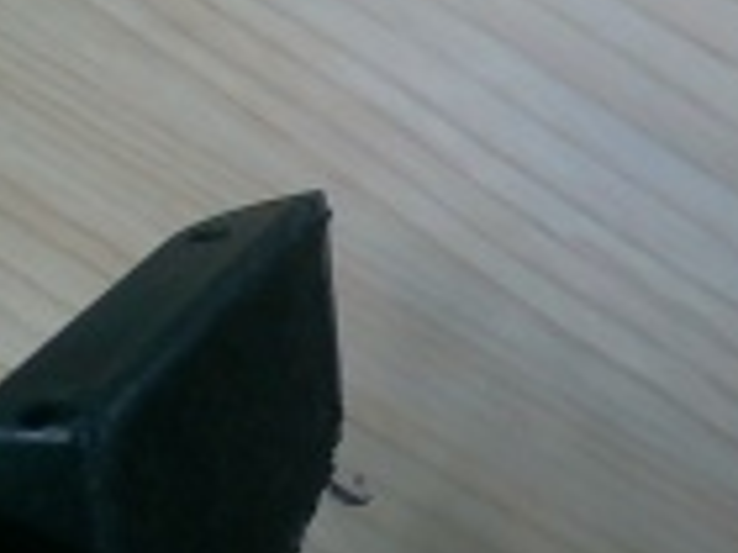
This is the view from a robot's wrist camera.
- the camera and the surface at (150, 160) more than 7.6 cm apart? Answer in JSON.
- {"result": true}
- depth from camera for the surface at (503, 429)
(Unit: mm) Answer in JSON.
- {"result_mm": 119}
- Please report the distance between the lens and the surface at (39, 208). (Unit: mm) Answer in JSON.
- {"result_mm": 147}
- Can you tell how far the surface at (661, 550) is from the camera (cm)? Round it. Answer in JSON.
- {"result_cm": 11}
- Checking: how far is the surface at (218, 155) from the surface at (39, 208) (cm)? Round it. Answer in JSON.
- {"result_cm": 2}
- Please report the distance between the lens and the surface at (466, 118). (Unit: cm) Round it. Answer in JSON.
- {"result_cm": 14}
